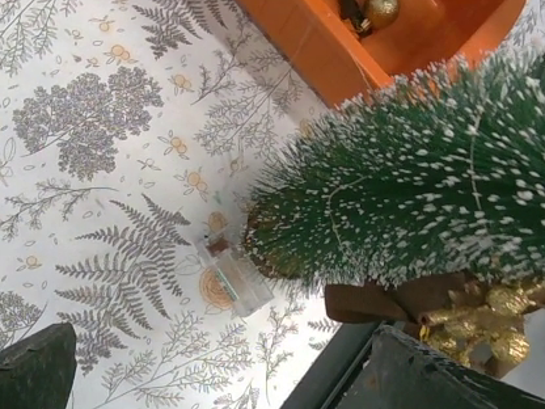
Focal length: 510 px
> Determine whether the gripper is lined up with the tree located at <501, 171> to a tolerance of 2 inches.
(A) Yes
(B) No
(B) No
> What's the straight-line gap from fingertip to the gold ball located at <508, 345>?
(A) 8.2 inches
(B) 13.0 inches
(C) 5.2 inches
(C) 5.2 inches
> In the direction the gripper is pointing, how far off is the tree located at <501, 171>?
(A) 1.1 inches
(B) 2.0 inches
(B) 2.0 inches
